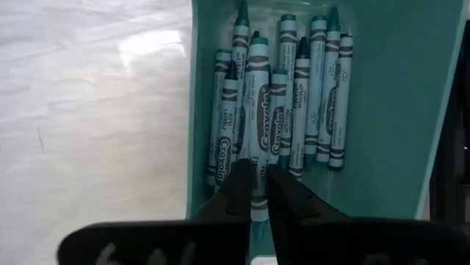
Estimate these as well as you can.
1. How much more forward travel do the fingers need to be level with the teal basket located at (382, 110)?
1in
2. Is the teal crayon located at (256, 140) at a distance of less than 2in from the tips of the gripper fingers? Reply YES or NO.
YES
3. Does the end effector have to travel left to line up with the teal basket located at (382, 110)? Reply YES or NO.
NO
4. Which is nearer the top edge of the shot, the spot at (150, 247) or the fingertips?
the fingertips
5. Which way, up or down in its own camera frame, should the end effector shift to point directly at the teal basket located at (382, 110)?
up
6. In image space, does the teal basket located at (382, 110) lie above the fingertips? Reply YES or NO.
YES
